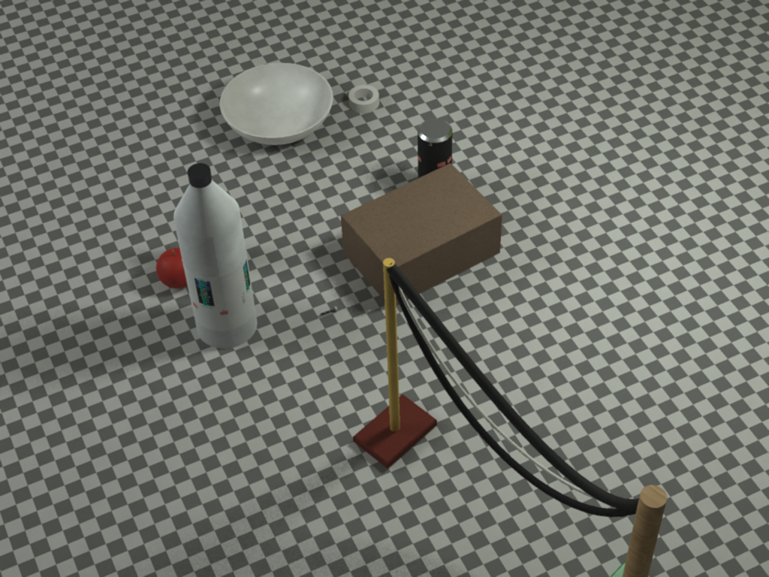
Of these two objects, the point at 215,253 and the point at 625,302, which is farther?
the point at 625,302

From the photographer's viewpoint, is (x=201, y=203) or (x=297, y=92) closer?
(x=201, y=203)

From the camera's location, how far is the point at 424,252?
192.1 centimetres

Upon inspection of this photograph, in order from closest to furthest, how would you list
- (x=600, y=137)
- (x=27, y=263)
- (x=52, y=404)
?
(x=52, y=404) → (x=27, y=263) → (x=600, y=137)

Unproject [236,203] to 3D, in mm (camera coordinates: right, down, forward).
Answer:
(-198, -114, 1781)

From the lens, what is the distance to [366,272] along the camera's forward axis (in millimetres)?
1985

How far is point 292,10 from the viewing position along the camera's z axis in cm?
243.7

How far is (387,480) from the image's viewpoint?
1.768 meters

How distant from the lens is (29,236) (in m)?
2.081

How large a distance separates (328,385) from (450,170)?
39.3 centimetres

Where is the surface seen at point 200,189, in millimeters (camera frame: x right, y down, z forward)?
(-237, -127, 1721)

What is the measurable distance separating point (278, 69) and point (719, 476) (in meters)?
1.011

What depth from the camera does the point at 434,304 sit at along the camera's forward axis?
1.966 m

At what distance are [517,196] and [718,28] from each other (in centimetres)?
56.0

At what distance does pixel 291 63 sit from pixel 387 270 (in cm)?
80.4

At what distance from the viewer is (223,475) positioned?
178.0cm

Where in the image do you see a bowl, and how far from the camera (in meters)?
[276,103], 2.263 meters

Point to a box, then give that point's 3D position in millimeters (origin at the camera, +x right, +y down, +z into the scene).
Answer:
[423,231], at (56, -84, 1949)

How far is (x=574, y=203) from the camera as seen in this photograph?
2.095 metres
